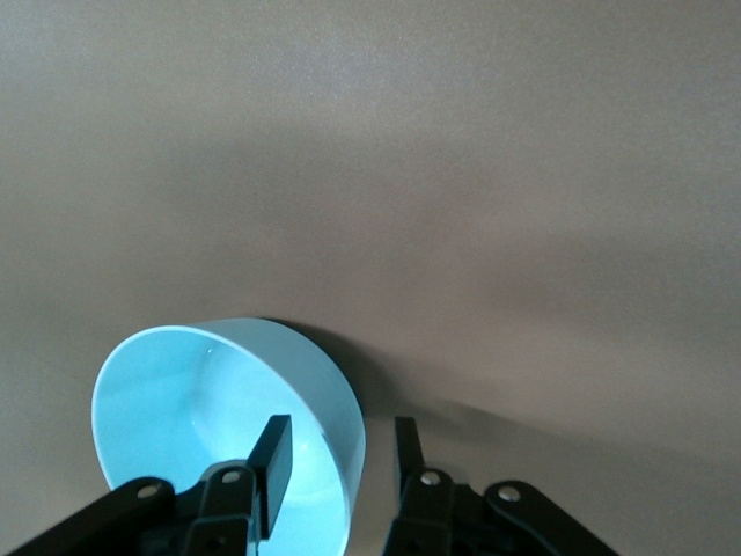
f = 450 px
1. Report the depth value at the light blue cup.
216 mm
